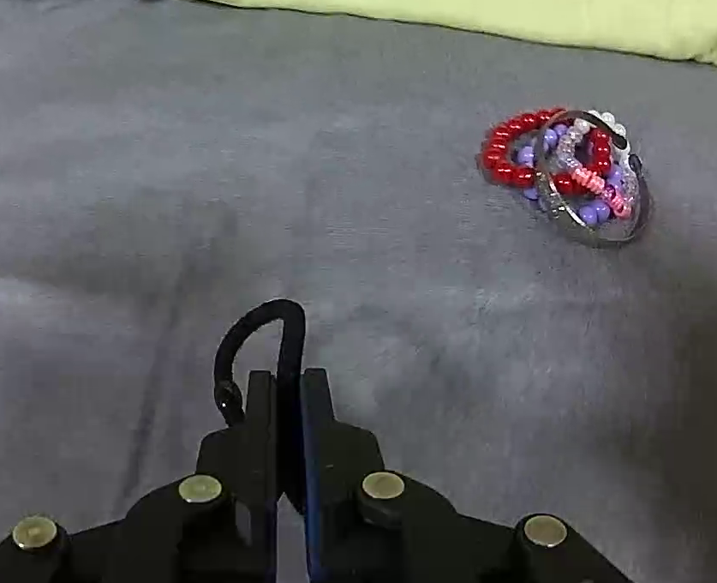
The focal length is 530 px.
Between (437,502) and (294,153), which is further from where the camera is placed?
(294,153)

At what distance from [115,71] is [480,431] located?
9.97 inches

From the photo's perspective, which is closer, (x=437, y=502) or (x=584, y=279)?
(x=437, y=502)

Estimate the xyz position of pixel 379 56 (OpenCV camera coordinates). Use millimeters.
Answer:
(15, -127, 266)

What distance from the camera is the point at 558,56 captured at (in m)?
0.284

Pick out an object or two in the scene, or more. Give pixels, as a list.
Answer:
- metal ring (570, 172)
- black cord bracelet (249, 344)

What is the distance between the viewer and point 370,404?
166 millimetres

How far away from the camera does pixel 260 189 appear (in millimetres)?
210

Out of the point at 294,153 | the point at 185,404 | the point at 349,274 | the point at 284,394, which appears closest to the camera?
the point at 284,394

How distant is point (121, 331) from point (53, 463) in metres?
0.053

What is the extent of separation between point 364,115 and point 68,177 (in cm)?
14.1

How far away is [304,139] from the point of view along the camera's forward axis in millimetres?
227

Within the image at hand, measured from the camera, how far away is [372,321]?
0.595 feet

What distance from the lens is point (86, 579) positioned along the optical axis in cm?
6.3

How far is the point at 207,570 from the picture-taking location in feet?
0.222

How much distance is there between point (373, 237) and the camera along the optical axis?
0.200 meters

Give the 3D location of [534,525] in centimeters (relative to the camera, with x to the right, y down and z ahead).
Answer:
(2.9, 3.7, 7.5)

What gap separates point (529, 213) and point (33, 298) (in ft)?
0.666
